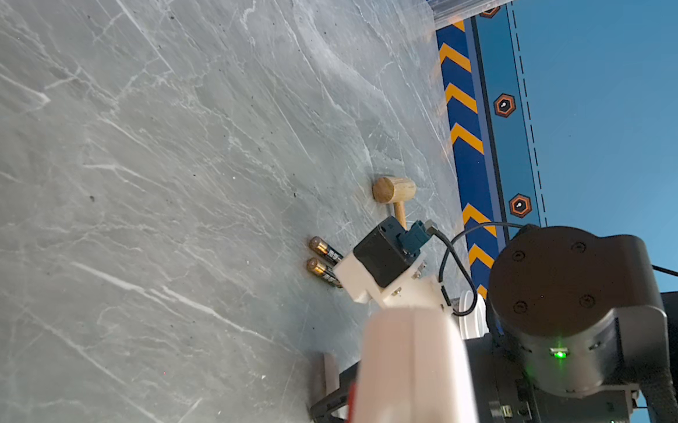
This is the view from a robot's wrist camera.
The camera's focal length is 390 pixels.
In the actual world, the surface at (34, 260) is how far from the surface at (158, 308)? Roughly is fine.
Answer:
0.05 meters
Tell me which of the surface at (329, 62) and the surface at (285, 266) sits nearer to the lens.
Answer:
the surface at (285, 266)
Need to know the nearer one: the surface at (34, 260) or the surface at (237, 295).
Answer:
the surface at (34, 260)
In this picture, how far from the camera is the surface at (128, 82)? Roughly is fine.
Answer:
0.23 meters
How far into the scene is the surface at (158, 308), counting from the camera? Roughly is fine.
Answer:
0.21 meters
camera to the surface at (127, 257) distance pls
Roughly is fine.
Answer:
0.21 meters
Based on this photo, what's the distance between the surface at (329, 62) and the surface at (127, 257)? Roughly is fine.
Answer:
0.27 meters
